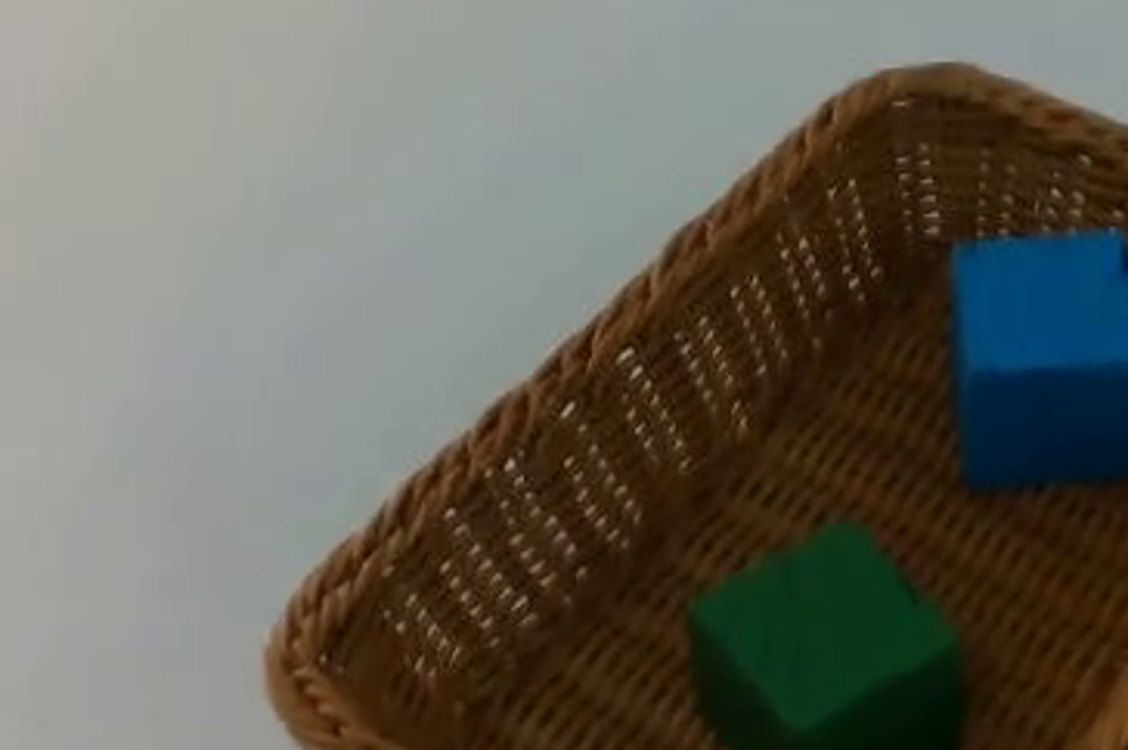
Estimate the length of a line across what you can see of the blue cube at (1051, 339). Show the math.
Physical size ≈ 6.9 cm
Endpoints: (1044, 235), (1062, 482)
Size in pixels = √((1062 − 1044)² + (482 − 235)²) = 248 px
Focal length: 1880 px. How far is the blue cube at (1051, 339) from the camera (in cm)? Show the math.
Depth = focal length × physical size ÷ size in pixels = 1880 × 6.9 ÷ 248 = 52.3 cm
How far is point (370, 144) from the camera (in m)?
0.674
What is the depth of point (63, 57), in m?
0.717
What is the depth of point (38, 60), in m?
0.717
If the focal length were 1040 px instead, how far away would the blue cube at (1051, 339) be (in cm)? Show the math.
Depth = focal length × physical size ÷ size in pixels = 1040 × 6.9 ÷ 248 = 28.9 cm
